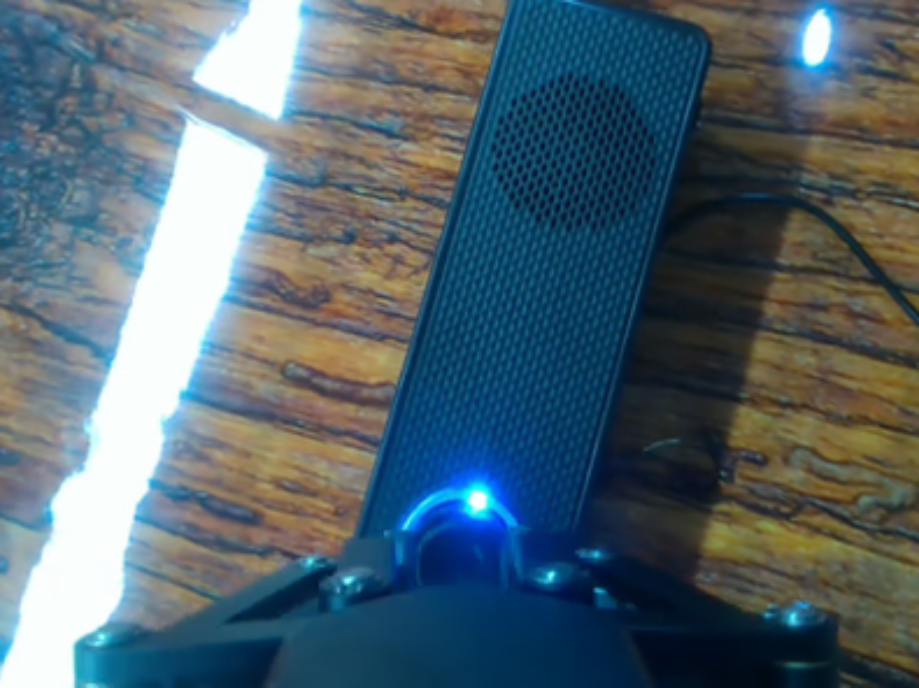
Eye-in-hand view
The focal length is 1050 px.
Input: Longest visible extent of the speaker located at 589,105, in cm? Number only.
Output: 14.0
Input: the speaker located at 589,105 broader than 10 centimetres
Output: no
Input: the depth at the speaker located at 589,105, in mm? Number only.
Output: 289
